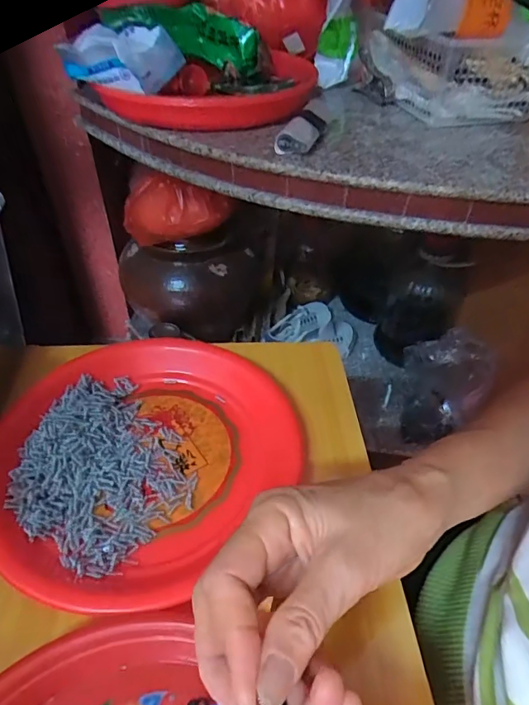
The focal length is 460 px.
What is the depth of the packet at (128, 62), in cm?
60.9
